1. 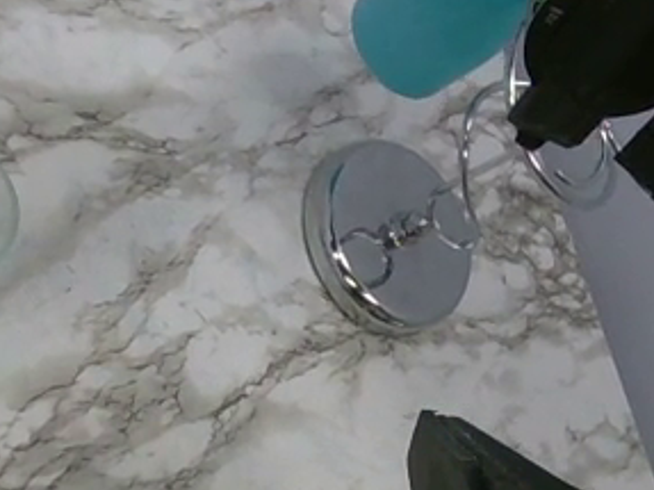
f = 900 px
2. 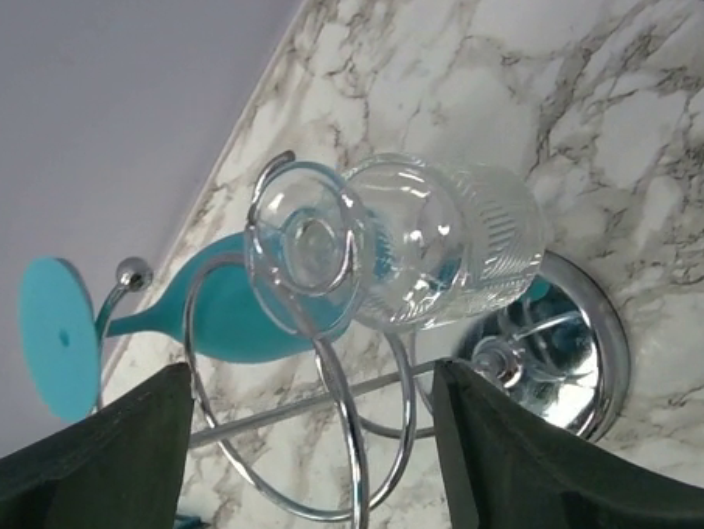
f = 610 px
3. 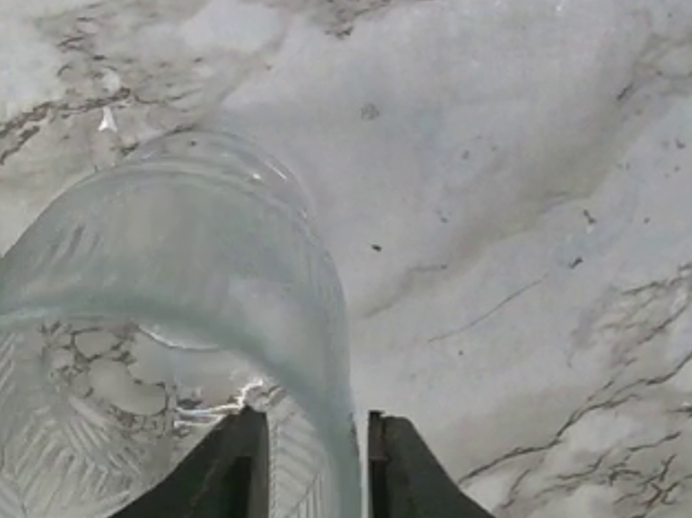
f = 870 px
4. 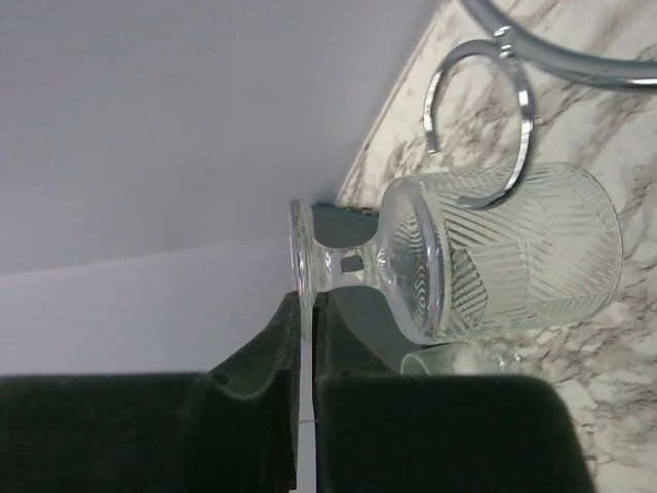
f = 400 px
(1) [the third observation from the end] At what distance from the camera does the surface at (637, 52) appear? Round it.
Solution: 14 in
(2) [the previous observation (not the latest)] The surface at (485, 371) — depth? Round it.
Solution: 10 in
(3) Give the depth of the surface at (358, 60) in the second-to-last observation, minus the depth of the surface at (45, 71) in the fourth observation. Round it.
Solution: -9 in
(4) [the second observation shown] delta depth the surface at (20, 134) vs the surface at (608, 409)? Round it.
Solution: 4 in
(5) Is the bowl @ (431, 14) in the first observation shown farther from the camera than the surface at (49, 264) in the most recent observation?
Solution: No
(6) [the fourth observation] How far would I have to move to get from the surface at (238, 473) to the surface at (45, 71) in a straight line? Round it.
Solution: 22 in
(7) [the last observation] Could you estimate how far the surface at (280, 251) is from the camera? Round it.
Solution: 40 in
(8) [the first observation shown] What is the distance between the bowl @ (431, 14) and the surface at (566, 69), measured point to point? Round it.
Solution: 9 in
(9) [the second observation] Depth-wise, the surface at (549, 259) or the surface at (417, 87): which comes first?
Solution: The surface at (549, 259)
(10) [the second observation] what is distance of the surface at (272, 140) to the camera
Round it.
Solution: 21 in
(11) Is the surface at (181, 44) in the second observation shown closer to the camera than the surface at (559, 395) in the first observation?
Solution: Yes
